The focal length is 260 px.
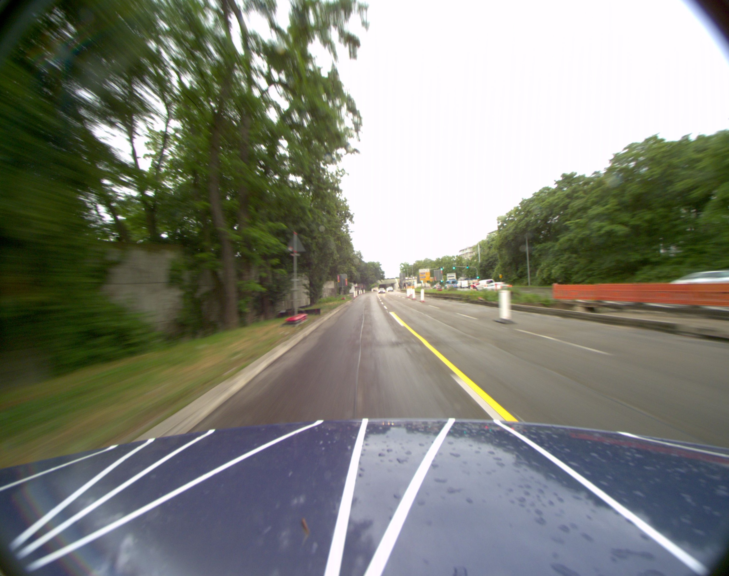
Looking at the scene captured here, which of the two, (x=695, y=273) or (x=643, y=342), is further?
(x=695, y=273)

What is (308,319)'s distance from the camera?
13.6m

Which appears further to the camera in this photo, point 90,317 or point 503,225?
point 503,225

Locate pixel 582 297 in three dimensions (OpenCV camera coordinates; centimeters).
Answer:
(1319, 38, 1560)

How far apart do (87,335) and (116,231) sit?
8454 millimetres

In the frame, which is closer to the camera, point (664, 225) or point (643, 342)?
point (643, 342)

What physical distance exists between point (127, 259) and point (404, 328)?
1057 cm

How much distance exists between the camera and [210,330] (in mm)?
14288

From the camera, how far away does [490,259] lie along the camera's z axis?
67400 millimetres

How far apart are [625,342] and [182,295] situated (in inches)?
577

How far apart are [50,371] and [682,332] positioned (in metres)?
17.6

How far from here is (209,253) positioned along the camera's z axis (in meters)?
13.6

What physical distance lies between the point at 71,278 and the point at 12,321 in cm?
180

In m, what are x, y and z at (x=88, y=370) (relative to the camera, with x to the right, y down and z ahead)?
(-7.07, 2.02, 6.52)

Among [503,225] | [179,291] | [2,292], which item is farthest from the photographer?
[503,225]

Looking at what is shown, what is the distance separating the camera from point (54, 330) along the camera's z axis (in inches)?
227

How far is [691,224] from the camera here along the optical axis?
23494mm

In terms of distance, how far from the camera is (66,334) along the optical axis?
5.98m

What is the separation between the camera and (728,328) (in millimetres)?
8606

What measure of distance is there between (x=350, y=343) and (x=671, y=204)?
3614 cm

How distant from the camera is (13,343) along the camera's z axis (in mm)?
5148

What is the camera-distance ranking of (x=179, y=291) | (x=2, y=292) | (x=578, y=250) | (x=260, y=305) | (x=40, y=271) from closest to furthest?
(x=2, y=292) < (x=40, y=271) < (x=179, y=291) < (x=260, y=305) < (x=578, y=250)

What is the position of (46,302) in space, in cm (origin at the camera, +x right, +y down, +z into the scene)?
(-643, 23, 515)
